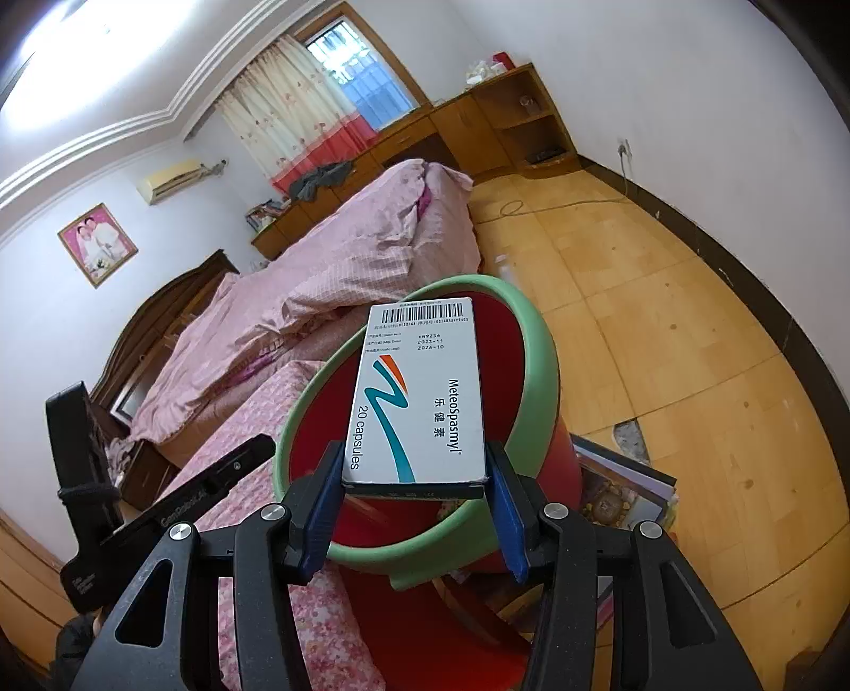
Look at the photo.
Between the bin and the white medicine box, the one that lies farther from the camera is the bin.
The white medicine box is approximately 4.8 cm in width.
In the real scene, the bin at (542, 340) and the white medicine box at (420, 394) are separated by 9.8 cm, point to point.
